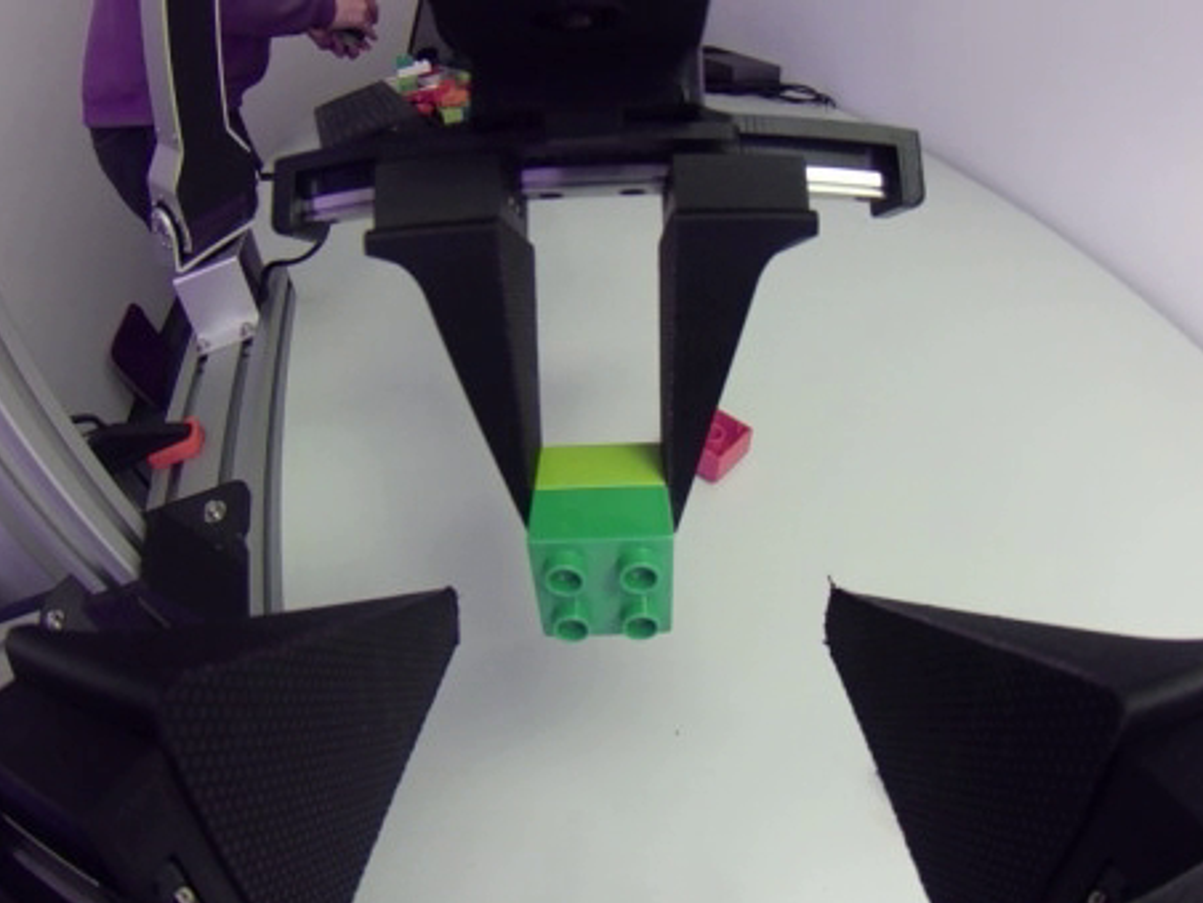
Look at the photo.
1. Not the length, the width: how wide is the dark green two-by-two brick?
3.0 cm
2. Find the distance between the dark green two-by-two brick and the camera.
12.7 cm
